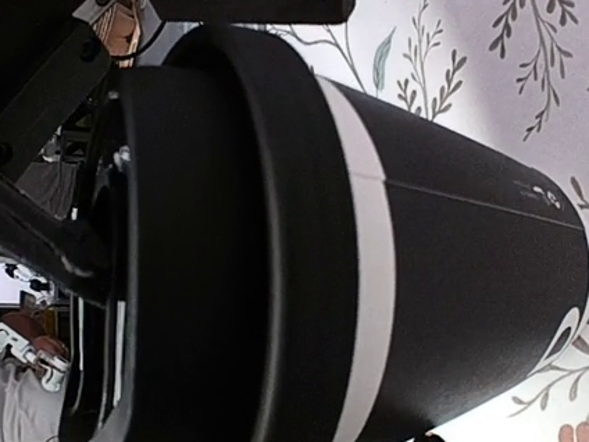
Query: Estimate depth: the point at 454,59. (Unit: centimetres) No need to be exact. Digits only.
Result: 16
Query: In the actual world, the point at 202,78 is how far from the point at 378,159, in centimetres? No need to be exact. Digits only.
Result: 3
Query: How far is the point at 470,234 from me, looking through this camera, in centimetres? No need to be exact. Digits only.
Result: 7
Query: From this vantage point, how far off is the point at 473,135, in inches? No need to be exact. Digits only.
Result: 6
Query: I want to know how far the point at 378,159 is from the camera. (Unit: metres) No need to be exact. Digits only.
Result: 0.07
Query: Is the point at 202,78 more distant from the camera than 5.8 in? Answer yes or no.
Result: no
